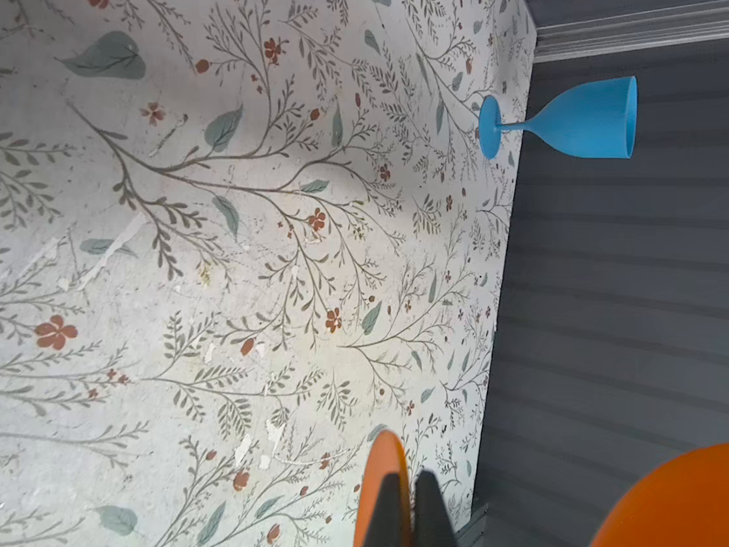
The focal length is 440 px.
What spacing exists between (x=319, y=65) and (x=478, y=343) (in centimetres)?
41.3

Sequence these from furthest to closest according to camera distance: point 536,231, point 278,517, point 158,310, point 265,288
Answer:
1. point 536,231
2. point 278,517
3. point 265,288
4. point 158,310

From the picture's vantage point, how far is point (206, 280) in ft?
0.839

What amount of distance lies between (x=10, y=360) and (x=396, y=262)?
0.280m

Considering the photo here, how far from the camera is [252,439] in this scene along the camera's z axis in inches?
11.64

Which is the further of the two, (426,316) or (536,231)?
(536,231)

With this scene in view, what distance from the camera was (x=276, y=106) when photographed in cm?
27.9

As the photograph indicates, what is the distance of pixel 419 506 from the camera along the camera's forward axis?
8.3 centimetres

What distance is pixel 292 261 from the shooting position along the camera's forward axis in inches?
12.01

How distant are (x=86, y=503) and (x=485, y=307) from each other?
1.596ft

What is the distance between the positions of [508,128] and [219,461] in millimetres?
462

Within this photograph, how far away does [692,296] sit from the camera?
0.563 metres

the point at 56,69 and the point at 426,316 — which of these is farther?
the point at 426,316

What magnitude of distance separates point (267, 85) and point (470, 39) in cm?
31.1

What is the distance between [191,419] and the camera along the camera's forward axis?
0.260m

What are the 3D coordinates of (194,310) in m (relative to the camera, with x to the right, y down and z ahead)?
(-0.091, 0.018, 0.252)

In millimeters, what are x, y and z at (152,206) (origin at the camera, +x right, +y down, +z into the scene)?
(-103, -31, 226)

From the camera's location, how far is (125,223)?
0.218m

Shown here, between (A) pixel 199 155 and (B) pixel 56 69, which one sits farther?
(A) pixel 199 155

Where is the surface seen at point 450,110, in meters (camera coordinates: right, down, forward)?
(0.095, -0.165, 0.460)

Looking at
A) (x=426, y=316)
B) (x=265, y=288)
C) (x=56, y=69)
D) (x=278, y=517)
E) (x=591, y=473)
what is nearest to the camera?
(x=56, y=69)

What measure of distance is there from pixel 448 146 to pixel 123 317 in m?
0.352

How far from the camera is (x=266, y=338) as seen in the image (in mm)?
295
